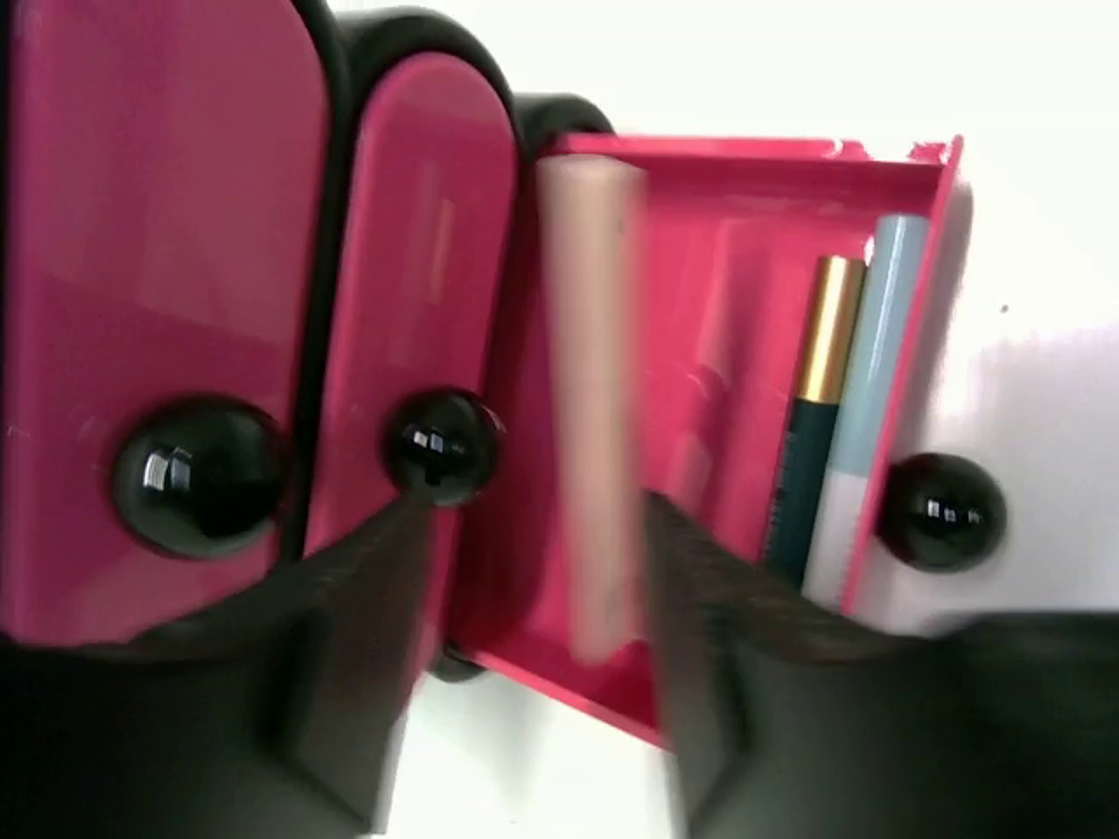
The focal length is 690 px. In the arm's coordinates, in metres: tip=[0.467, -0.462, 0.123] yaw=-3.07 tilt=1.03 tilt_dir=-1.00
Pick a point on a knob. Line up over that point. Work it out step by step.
Knob: pixel (200, 467)
Spot straight below the gripper: (713, 473)
Error right in the picture ≈ -0.023 m
Error up in the picture ≈ 0.012 m
Picture right, in the arm's axes = (cos(yaw), sin(yaw)) = (cos(-3.07), sin(-3.07)) = (-0.997, -0.072)
Picture up, in the arm's axes = (-sin(yaw), cos(yaw)) = (0.072, -0.997)
Move = error right × picture right + error up × picture up = -0.023 × (-0.997, -0.072) + 0.012 × (0.072, -0.997) = (0.024, -0.010) m
New position = tip + move = (0.467, -0.462) + (0.024, -0.010) = (0.491, -0.472) m
Distance to move = √(0.024² + (-0.010)²) = 0.026 m
Lined up before moving (within 0.02 m)? 0.026 ≥ 0.02, so no
